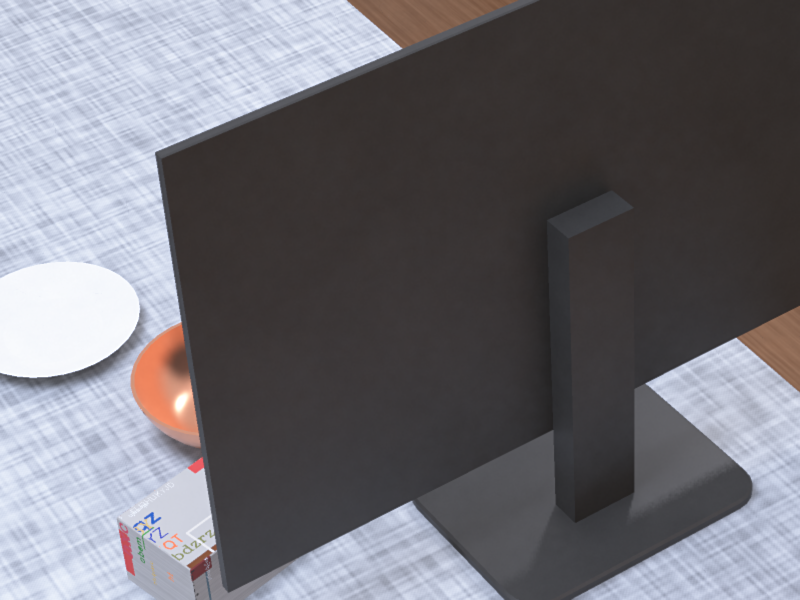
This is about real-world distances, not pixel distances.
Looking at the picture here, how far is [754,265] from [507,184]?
0.28 meters

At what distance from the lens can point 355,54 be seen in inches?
92.13

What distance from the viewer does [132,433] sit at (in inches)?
76.73

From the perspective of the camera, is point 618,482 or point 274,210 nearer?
point 274,210

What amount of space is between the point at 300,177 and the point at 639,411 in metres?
0.49

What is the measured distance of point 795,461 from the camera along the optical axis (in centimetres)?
187.8

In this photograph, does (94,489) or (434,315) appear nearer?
(434,315)

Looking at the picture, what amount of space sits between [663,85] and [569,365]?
0.689 feet

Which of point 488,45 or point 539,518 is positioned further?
point 539,518

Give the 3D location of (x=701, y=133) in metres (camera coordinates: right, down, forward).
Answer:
(0.210, -0.116, 1.717)

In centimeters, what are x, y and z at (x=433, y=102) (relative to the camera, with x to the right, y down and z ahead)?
(2.1, -12.5, 155.6)

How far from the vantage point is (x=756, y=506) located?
184.3 cm

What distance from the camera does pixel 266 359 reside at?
1.59 meters

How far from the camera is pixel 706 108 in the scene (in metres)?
1.71

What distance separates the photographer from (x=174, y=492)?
5.906 ft

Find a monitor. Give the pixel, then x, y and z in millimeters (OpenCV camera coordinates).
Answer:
(490, 284), at (62, -11, 1677)

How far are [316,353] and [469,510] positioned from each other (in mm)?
280

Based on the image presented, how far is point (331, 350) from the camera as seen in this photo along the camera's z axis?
162.3cm
